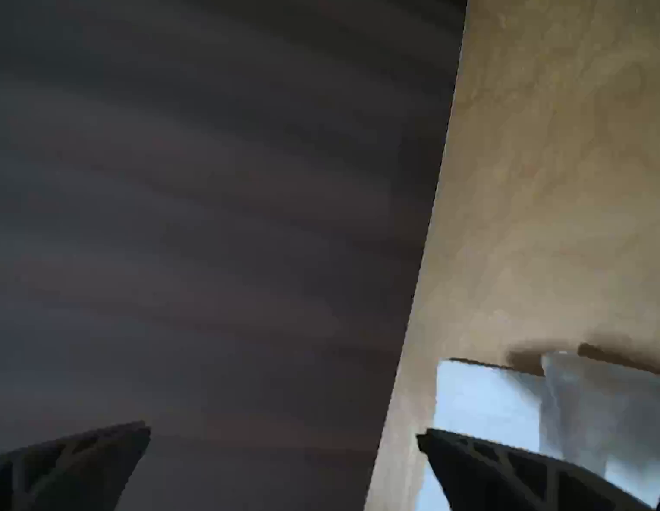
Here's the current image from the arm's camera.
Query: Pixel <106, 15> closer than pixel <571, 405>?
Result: no
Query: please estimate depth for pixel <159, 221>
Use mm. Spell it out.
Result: six hundred sixty-six millimetres
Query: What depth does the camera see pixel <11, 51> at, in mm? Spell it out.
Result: five hundred seventy-one millimetres
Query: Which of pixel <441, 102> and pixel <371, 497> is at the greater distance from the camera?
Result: pixel <441, 102>
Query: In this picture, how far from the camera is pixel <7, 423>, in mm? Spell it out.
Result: five hundred fifty-seven millimetres
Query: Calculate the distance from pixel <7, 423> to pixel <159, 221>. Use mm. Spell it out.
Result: four hundred twelve millimetres
